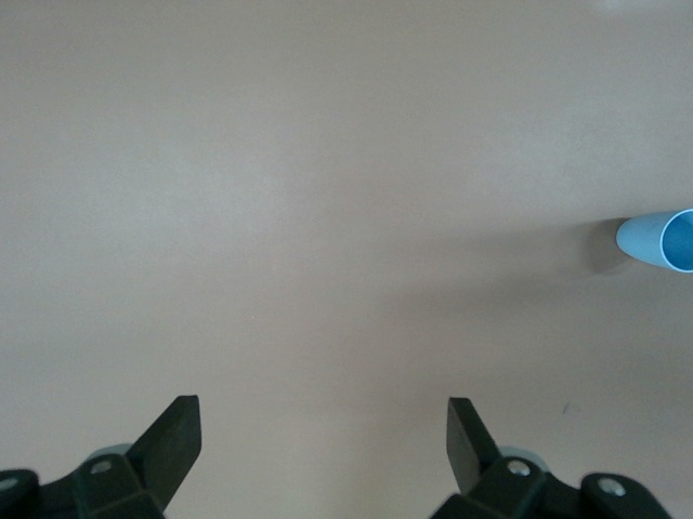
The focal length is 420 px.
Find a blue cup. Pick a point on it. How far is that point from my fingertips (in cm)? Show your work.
Where the fingertips would meet: pixel (323, 422), depth ≈ 16.4 cm
Blue cup: pixel (657, 238), depth ≈ 51.2 cm
Ahead = object depth - fingertip depth = 51.2 - 16.4 = 34.8 cm
Right of the fingertips ≈ 39.0 cm
Down from the fingertips ≈ -9.4 cm
Total distance = sqrt(ahead^2 + right^2 + down^2) = sqrt(34.8^2 + 39.0^2 + (-9.4)^2) = 53.1 cm
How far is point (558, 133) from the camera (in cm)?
59.2
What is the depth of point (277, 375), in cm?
63.0
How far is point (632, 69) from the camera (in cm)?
58.2
